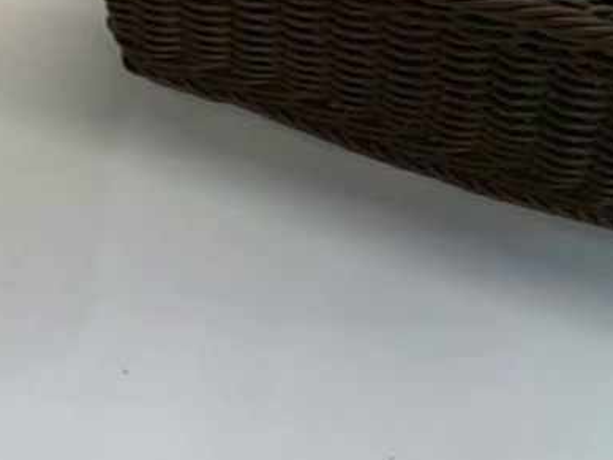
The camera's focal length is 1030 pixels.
Prompt: I want the one farther from the camera, the surface at [277, 41] or the surface at [566, 454].
A) the surface at [277, 41]
B) the surface at [566, 454]
Response: A) the surface at [277, 41]

Prompt: I want the one farther from the camera, the surface at [511, 400] or the surface at [111, 162].
A) the surface at [511, 400]
B) the surface at [111, 162]
Response: B) the surface at [111, 162]

Prompt: How far is the surface at [255, 279] from where the picture was taken?
A) 0.227 metres
B) 0.384 metres
Response: B) 0.384 metres

Prompt: dist the surface at [255, 279] to the surface at [511, 400]?
A) 0.146 metres
B) 0.099 metres
Response: B) 0.099 metres

Prompt: Checking: how far is the surface at [579, 68] from my camera right now?
A) 0.106 metres
B) 0.058 metres
C) 0.194 metres
D) 0.354 metres
Response: D) 0.354 metres

Prompt: Compute the depth of the surface at [305, 402] in camera coordinates.
A) 0.236 metres
B) 0.348 metres
Response: B) 0.348 metres

